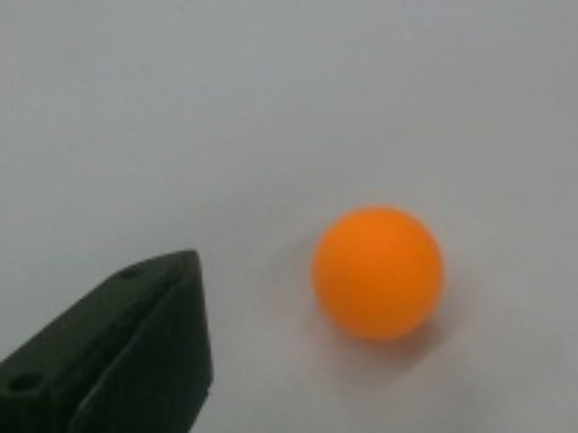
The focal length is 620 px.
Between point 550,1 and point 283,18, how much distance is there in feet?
0.492

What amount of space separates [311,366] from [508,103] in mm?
156

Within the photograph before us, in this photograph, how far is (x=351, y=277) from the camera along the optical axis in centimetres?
17.4

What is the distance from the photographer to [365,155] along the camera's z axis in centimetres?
24.9

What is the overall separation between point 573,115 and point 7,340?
0.236 meters

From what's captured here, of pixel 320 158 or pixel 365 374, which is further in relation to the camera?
pixel 320 158

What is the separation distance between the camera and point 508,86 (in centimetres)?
27.8

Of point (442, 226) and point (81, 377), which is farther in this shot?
point (442, 226)

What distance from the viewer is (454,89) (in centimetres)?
27.7

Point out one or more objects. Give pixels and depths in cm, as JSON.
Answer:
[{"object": "ball", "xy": [377, 272], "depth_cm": 17.1}]

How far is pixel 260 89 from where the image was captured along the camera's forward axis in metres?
0.275

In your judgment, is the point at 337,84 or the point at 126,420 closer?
the point at 126,420

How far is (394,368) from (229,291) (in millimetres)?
59

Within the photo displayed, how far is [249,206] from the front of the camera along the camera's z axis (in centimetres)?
23.2

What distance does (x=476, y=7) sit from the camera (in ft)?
1.053

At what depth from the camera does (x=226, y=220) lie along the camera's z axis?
0.228 metres

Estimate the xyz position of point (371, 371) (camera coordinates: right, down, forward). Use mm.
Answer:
(25, 48, 188)

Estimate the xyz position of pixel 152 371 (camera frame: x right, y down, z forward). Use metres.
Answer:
(-0.016, 0.019, 0.078)
